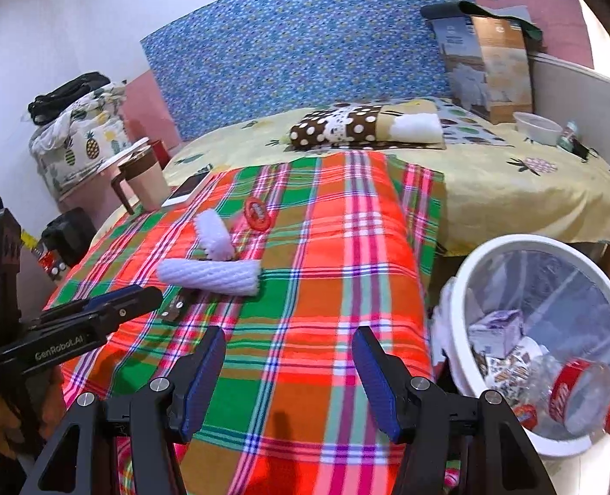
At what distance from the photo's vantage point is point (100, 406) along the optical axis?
0.178 ft

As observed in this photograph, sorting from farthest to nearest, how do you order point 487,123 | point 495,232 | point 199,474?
point 487,123 > point 495,232 > point 199,474

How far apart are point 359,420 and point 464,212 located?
532mm

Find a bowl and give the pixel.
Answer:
(536, 126)

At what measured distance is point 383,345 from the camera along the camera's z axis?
0.595 ft

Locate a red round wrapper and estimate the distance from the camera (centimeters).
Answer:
(257, 212), 33.3 centimeters

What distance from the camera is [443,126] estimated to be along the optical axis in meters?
0.83

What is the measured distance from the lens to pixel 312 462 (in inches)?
4.91

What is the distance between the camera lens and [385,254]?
0.837 ft

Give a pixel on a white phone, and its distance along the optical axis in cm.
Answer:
(187,189), 52.0 cm

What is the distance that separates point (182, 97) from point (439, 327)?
170.5 centimetres

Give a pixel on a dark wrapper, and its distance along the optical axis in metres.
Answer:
(175, 307), 0.250 metres

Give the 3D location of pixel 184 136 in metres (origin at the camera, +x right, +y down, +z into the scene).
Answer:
(-0.745, -0.724, 1.466)

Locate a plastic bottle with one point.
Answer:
(582,401)

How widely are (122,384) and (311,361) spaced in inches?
7.19

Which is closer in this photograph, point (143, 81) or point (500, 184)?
point (500, 184)

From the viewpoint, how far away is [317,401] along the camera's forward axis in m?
0.16

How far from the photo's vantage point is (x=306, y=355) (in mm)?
189

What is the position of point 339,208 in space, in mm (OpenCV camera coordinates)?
(43, -49, 329)

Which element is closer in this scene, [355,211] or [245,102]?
[355,211]

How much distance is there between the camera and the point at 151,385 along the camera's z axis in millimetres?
67

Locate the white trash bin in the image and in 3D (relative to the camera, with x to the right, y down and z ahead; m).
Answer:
[465, 282], at (0.146, 0.028, 0.209)

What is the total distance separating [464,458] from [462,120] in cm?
119.2
